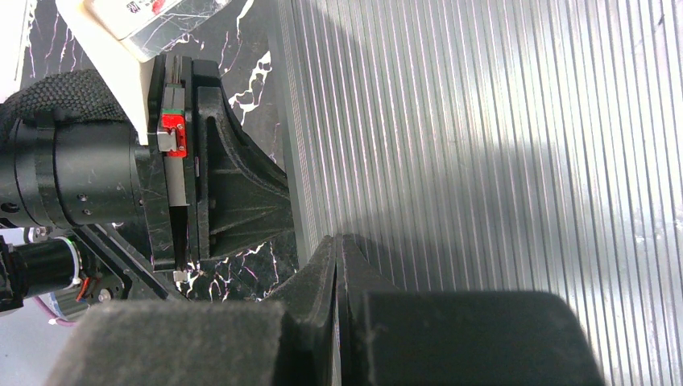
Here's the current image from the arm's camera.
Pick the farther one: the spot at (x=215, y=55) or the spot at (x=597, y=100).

The spot at (x=215, y=55)

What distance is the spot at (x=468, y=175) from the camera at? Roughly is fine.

About 0.13 m

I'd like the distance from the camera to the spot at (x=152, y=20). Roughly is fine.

About 0.11 m

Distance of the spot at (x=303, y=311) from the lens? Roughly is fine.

About 0.07 m

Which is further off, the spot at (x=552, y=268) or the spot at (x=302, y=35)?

The spot at (x=302, y=35)

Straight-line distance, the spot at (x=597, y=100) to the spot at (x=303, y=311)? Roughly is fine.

About 0.12 m

